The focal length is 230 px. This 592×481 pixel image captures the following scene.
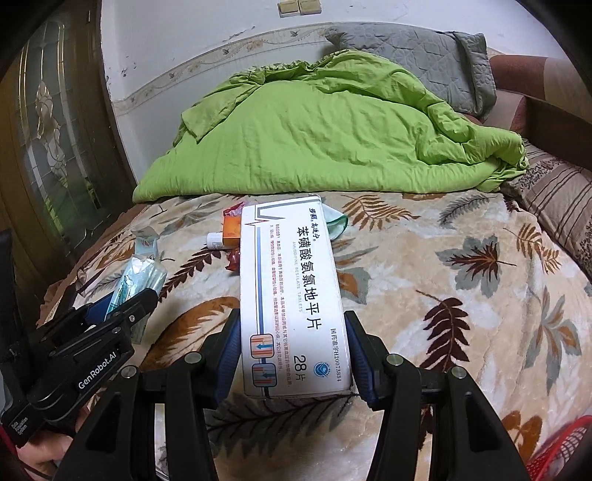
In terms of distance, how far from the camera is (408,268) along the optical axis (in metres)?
0.28

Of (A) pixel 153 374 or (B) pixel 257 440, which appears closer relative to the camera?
(A) pixel 153 374

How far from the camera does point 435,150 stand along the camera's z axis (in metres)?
0.47

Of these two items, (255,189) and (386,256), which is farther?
(255,189)

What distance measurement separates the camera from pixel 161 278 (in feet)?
0.59

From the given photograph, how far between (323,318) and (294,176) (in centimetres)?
47.4

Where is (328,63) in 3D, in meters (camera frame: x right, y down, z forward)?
(0.131, -0.688, 0.587)

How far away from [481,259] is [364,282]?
0.666 ft

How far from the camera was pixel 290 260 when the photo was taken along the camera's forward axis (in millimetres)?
117

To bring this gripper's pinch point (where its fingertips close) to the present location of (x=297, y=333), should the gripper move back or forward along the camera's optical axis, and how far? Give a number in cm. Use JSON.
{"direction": "back", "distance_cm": 3.0}

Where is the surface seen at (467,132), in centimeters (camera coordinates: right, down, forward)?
(45.7, -32.2, 39.1)

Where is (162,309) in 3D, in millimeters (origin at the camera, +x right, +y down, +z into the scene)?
(-187, 78, 283)

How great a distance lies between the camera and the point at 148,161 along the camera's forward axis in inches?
39.87

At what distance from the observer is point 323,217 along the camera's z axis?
0.421ft

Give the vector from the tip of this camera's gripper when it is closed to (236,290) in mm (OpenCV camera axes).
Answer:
(-77, 11, 174)

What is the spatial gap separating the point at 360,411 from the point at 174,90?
49.61 inches

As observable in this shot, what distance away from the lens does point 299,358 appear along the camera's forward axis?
0.09 metres

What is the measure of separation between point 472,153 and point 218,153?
693mm

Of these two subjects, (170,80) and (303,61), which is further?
(170,80)

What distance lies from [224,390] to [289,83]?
84.5 centimetres

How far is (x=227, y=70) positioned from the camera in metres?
0.70

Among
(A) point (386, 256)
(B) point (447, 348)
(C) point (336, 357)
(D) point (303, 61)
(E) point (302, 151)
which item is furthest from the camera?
(D) point (303, 61)

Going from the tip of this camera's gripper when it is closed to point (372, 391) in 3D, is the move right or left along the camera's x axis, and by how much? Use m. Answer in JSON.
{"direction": "right", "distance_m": 0.027}

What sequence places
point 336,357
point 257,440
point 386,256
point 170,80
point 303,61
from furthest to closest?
point 170,80 > point 303,61 > point 386,256 > point 257,440 > point 336,357

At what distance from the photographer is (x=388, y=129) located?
1.694ft

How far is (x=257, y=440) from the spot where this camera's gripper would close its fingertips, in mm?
124

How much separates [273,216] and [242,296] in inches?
1.98
